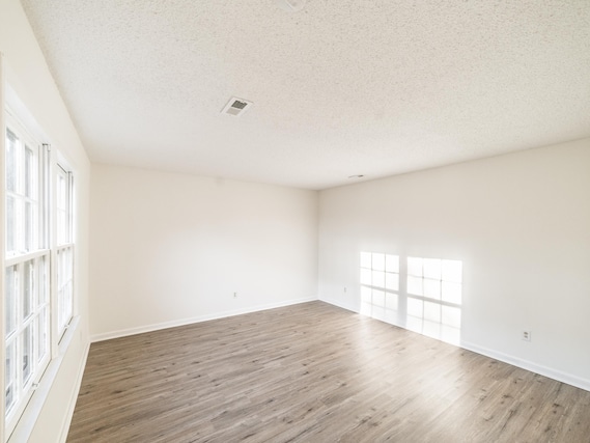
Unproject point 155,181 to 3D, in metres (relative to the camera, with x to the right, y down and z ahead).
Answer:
(-2.21, -0.65, 4.38)

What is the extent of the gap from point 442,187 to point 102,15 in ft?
13.0

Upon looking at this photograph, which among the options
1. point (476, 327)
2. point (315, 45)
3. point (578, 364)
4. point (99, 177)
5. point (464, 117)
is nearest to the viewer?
point (315, 45)

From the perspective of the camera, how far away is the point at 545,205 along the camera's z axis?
2.82 metres

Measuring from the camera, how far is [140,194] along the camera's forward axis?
4.27 meters

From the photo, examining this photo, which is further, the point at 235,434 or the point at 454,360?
the point at 454,360

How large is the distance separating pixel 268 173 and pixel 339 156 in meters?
1.50

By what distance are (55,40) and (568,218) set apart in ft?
14.3

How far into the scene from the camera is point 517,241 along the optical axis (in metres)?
3.03

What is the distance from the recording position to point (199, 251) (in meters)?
4.74

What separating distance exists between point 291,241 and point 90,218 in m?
3.43

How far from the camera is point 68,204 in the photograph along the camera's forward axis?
2.74 metres

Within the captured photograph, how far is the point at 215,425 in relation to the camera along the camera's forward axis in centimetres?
219

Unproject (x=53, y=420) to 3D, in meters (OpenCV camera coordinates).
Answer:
(-1.55, 1.28, 1.80)

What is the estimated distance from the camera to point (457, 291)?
358cm

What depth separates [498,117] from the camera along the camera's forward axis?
215 cm

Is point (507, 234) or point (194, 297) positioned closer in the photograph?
point (507, 234)

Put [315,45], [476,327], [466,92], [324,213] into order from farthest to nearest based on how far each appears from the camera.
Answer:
1. [324,213]
2. [476,327]
3. [466,92]
4. [315,45]

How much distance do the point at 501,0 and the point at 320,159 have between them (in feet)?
8.21

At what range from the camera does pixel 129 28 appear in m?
1.32

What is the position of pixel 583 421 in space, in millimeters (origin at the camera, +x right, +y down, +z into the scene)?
(2415, 1673, 2112)

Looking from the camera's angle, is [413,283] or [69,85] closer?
[69,85]

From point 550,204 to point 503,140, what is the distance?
3.01 feet
